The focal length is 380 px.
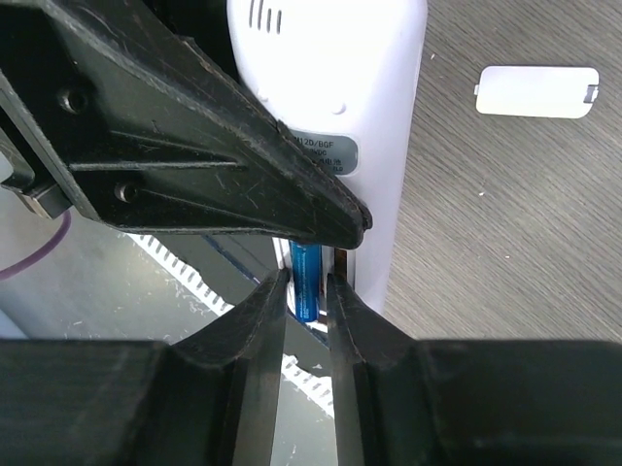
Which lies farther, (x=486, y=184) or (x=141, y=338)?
(x=141, y=338)

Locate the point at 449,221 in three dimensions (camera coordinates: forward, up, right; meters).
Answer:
(0.269, 0.008, 0.097)

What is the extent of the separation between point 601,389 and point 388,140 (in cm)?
7.0

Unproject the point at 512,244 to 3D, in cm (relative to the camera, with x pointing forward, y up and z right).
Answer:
(25.9, -0.8, 13.7)

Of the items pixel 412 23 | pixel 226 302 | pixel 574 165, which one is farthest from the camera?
pixel 226 302

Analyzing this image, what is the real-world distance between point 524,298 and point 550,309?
1.8cm

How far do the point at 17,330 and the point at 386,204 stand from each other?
0.63 meters

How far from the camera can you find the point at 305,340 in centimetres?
35.4

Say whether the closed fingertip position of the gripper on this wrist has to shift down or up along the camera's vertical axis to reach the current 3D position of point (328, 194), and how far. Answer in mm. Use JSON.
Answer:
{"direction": "up", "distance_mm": 27}

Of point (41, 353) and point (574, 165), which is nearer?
point (41, 353)

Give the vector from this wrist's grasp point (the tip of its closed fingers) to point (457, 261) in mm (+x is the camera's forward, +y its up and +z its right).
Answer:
(129, -3, 109)

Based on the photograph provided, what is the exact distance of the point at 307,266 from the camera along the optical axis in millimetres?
133

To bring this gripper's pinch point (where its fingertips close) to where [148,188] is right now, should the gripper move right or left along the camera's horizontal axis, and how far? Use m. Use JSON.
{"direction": "left", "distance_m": 0.048}

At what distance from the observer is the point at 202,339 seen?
0.08 m

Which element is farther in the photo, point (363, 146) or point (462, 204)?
point (462, 204)

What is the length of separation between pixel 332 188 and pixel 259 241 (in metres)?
0.25

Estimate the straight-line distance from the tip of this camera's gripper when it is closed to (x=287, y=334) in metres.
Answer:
0.23

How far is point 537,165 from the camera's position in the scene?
0.24 m

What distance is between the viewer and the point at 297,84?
8.3cm

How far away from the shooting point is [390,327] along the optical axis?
90 mm

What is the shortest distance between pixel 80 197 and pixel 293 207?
0.06 meters

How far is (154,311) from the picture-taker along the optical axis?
0.42 meters

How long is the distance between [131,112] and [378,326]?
0.08m

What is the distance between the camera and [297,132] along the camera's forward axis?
0.09 meters

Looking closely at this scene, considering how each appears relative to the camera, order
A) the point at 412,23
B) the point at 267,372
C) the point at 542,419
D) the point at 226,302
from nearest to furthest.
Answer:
the point at 542,419, the point at 412,23, the point at 267,372, the point at 226,302

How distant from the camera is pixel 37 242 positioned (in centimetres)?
45.1

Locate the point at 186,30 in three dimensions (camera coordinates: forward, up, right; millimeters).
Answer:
(110, 59, -37)
